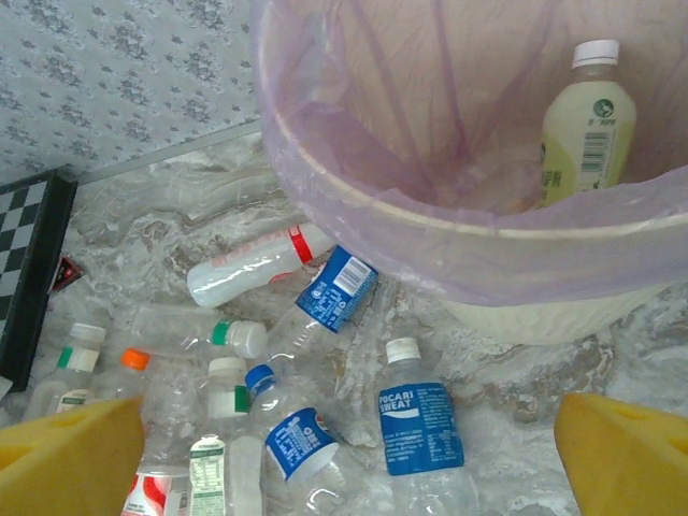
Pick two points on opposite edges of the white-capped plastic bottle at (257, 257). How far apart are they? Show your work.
Real size ≈ 5.0 cm
Opposite edges: (251, 242), (268, 283)
Size in the image = sqrt((268 - 251)^2 + (283 - 242)^2) = 44 px
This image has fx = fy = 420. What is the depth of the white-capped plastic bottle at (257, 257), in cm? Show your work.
Distance = focal length * real size / size in the image = 420 * 5.0 / 44 = 47.7 cm
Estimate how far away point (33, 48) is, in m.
0.53
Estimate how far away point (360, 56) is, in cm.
26.6
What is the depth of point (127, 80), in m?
0.57
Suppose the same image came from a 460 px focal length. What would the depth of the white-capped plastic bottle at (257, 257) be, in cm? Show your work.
Distance = focal length * real size / size in the image = 460 * 5.0 / 44 = 52.3 cm
